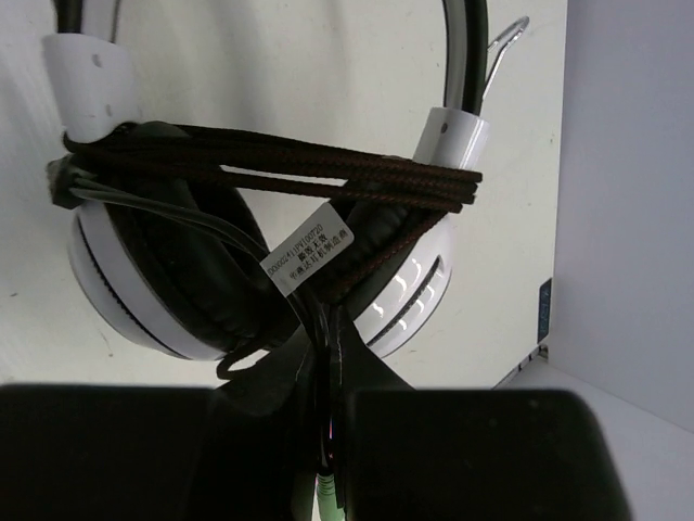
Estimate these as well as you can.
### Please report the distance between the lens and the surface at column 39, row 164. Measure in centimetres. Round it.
22 centimeters

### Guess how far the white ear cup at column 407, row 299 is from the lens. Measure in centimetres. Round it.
16 centimeters

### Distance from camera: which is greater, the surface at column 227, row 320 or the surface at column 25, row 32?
the surface at column 25, row 32

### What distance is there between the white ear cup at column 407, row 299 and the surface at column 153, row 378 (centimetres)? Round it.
22 centimeters

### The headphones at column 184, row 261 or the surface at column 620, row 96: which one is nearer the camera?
the headphones at column 184, row 261

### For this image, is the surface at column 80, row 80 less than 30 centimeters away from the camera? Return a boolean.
true

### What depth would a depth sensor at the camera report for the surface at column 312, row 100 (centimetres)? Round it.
31 centimeters

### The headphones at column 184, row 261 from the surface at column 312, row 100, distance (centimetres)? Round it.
20 centimeters

